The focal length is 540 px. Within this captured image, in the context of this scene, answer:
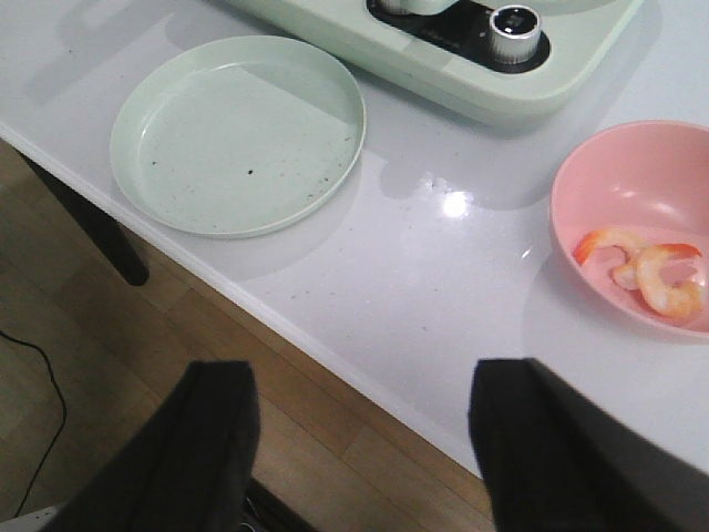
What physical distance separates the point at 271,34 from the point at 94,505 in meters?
0.455

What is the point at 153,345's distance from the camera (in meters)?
1.203

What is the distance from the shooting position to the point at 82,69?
0.466m

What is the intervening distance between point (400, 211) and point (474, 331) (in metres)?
0.097

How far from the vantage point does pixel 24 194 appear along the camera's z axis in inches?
56.43

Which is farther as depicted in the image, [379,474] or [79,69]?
[379,474]

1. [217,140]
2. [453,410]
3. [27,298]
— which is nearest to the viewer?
[453,410]

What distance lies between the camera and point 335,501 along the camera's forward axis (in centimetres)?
100.1

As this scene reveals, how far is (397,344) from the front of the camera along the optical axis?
32.8 centimetres

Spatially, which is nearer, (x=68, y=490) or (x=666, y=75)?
(x=666, y=75)

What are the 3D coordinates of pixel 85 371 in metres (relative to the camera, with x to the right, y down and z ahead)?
(-0.574, 0.257, 1.191)

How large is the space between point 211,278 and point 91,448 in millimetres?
944

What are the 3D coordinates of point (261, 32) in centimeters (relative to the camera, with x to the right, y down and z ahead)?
(-7.7, -19.0, 47.3)

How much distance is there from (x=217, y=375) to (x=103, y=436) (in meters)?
1.173

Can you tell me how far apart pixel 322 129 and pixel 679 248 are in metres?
0.247

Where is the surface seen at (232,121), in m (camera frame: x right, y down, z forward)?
(-0.091, -0.101, 0.418)

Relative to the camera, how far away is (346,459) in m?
1.031

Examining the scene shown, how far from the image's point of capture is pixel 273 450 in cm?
105.0

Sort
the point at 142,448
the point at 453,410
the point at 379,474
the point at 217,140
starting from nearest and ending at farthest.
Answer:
the point at 142,448 < the point at 453,410 < the point at 217,140 < the point at 379,474

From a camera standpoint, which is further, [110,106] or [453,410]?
[110,106]

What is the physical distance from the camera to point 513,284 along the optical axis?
1.123 ft

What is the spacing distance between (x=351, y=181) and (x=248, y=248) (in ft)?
0.285

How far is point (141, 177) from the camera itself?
397 millimetres
